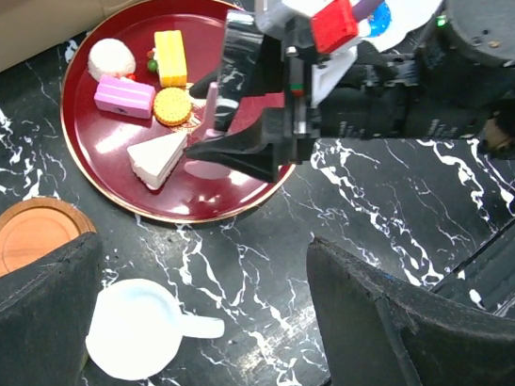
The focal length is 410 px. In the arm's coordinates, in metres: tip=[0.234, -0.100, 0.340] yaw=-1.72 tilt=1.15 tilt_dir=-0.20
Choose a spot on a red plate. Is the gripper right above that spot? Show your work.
Red plate: at (192, 200)
Spot straight below the gripper: (175, 284)
Gap right in the image ≈ 0.018 m
Gap up in the image ≈ 0.098 m
Image right, in the arm's axes = (cos(yaw), sin(yaw)) = (cos(-1.72), sin(-1.72)) = (-0.149, -0.989)
Image up, in the arm's axes = (-sin(yaw), cos(yaw)) = (0.989, -0.149)
Move = gap right * image right + gap up * image up = 0.018 * (-0.149, -0.989) + 0.098 * (0.989, -0.149) = (0.094, -0.032) m
Target = tip + move = (0.234, -0.100) + (0.094, -0.032) = (0.328, -0.132) m
Length of the move = sqrt(0.094^2 + (-0.032)^2) = 0.099 m
Lined up (within 0.02 m)? 0.099 >= 0.02, so no
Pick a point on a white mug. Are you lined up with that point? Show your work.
White mug: at (140, 327)
Spot straight below the gripper: (175, 284)
Gap right in the image ≈ -0.033 m
Gap up in the image ≈ -0.042 m
Image right, in the arm's axes = (cos(yaw), sin(yaw)) = (cos(-1.72), sin(-1.72)) = (-0.149, -0.989)
Image up, in the arm's axes = (-sin(yaw), cos(yaw)) = (0.989, -0.149)
Move = gap right * image right + gap up * image up = -0.033 * (-0.149, -0.989) + (-0.042) * (0.989, -0.149) = (-0.037, 0.039) m
Target = tip + move = (0.234, -0.100) + (-0.037, 0.039) = (0.197, -0.061) m
Length of the move = sqrt((-0.037)^2 + 0.039^2) = 0.054 m
Lined up (within 0.02 m)? 0.054 >= 0.02, so no
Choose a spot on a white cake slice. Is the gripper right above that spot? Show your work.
White cake slice: at (156, 154)
Spot straight below the gripper: (175, 284)
Gap right in the image ≈ -0.025 m
Gap up in the image ≈ 0.137 m
Image right, in the arm's axes = (cos(yaw), sin(yaw)) = (cos(-1.72), sin(-1.72)) = (-0.149, -0.989)
Image up, in the arm's axes = (-sin(yaw), cos(yaw)) = (0.989, -0.149)
Move = gap right * image right + gap up * image up = -0.025 * (-0.149, -0.989) + 0.137 * (0.989, -0.149) = (0.139, 0.004) m
Target = tip + move = (0.234, -0.100) + (0.139, 0.004) = (0.373, -0.096) m
Length of the move = sqrt(0.139^2 + 0.004^2) = 0.139 m
Lined up (within 0.02 m)? 0.139 >= 0.02, so no
